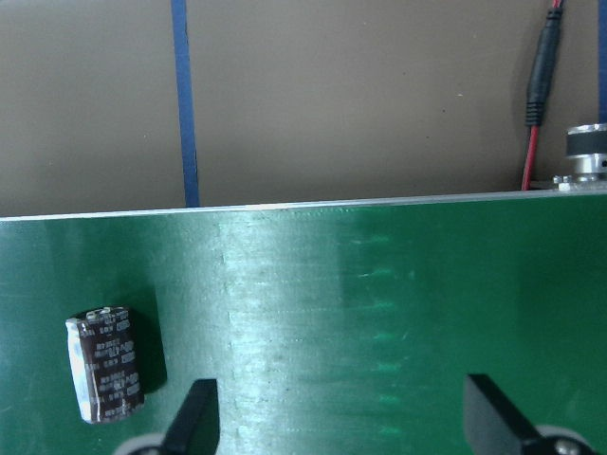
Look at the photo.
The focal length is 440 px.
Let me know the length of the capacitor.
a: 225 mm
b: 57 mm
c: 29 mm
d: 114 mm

b

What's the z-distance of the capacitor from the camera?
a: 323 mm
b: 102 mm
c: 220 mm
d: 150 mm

c

